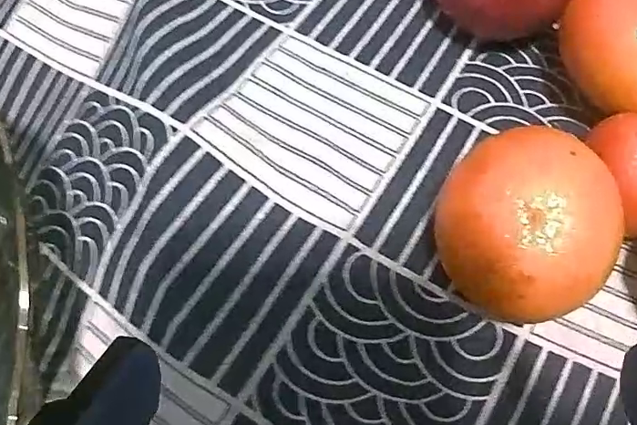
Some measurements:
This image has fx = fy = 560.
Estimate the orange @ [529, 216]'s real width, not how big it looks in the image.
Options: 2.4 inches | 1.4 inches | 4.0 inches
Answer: 2.4 inches
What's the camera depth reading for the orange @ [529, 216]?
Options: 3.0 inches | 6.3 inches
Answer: 6.3 inches
